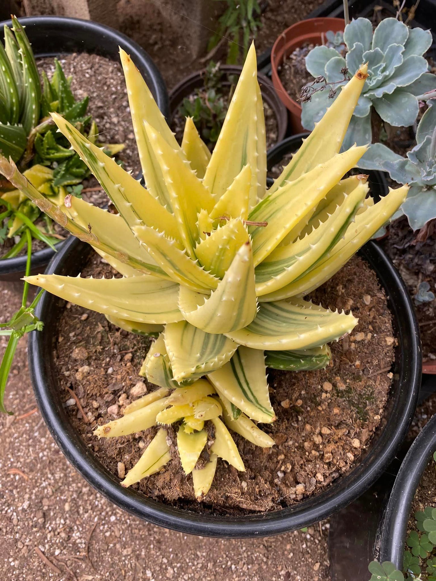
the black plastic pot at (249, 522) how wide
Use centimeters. 25.7 centimeters.
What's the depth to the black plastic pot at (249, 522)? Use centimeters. 39.1 centimeters.
